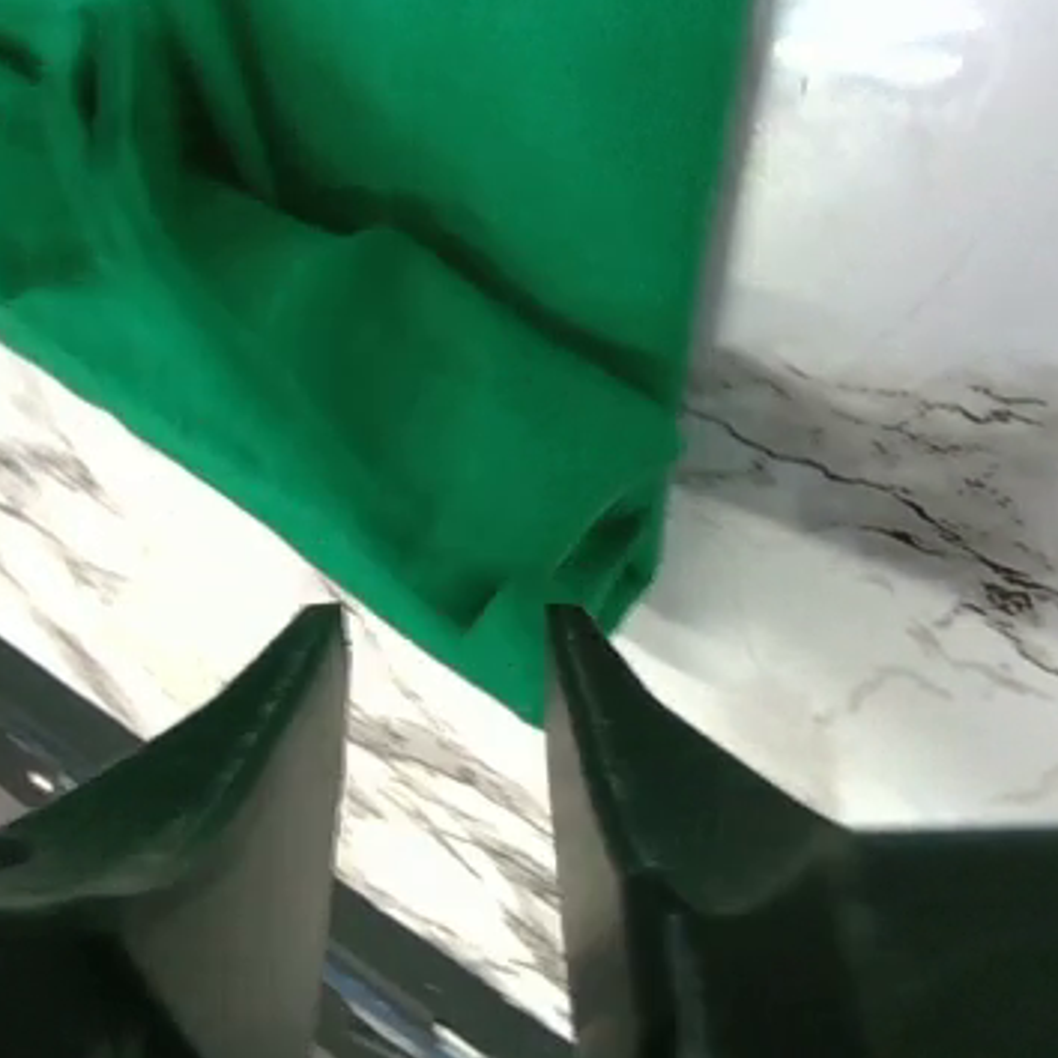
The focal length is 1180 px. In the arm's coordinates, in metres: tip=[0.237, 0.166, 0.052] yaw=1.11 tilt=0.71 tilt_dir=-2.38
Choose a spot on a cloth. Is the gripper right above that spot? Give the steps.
Cloth: pixel (288, 91)
Going straight down, the gripper lands at: (497, 587)
Offset right in the picture: about -0.054 m
Offset up in the picture: about 0.049 m
Picture right, in the arm's axes = (cos(yaw), sin(yaw)) = (cos(1.11), sin(1.11)) = (0.445, 0.896)
Picture up, in the arm's axes = (-sin(yaw), cos(yaw)) = (-0.896, 0.445)
Move = offset right * picture right + offset up * picture up = -0.054 * (0.445, 0.896) + 0.049 * (-0.896, 0.445) = (-0.068, -0.027) m
Target = tip + move = (0.237, 0.166) + (-0.068, -0.027) = (0.169, 0.139) m
Distance to move = sqrt((-0.068)^2 + (-0.027)^2) = 0.073 m
Lined up (within 0.02 m)? 0.073 >= 0.02, so no
